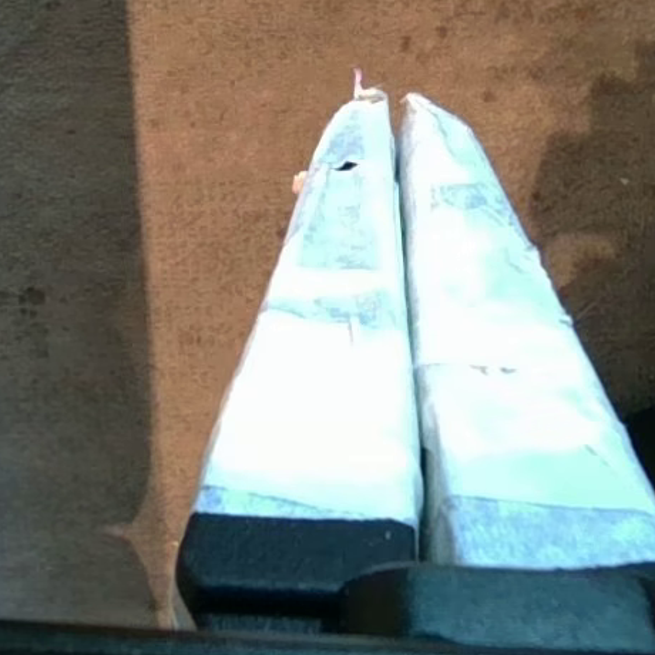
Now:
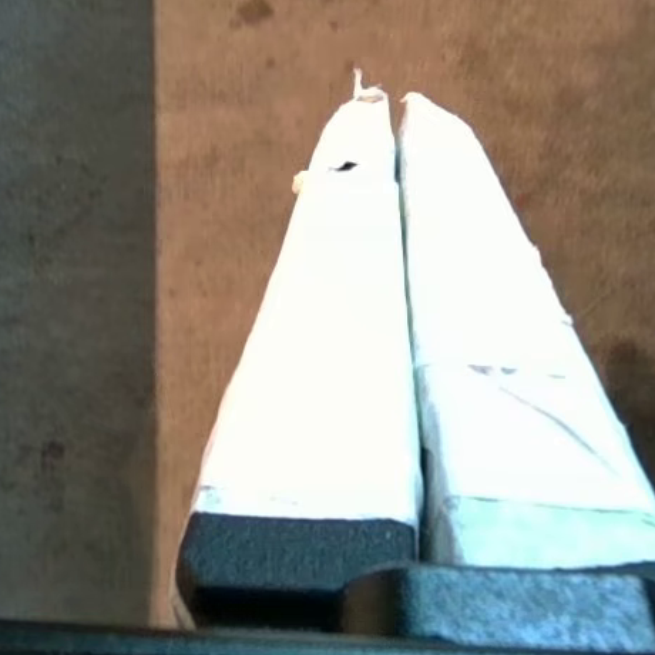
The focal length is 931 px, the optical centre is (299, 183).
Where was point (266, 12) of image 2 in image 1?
out of view
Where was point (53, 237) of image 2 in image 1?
[6, 59]
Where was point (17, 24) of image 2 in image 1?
out of view
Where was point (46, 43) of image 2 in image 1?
out of view
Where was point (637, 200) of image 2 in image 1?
out of view
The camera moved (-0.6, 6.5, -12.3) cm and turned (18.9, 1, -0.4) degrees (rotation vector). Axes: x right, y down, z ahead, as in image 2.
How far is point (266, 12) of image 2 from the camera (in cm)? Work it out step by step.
Same point in image 1: out of view, so can't triangulate
Depth ≈ 64.6 cm
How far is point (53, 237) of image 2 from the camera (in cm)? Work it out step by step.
Same point in image 1: (6, 59)
Lens distortion: small
Corrected for the turn = (6, 59) rotated by (-18.9, -1, 0.4) degrees = (-15, 367)
Disparity in y = 367 - 237 = 130 px
Pixels from centre = 367 - 183 = 184 px
Depth = (focal length · move down - pixels from centre · move ahead) / disparity = (931 · 6.5 - 184 · (-12.3)) / 130 = (6051.5 - (-2263.2)) / 130 = 8314.7 / 130 = 64.0 cm
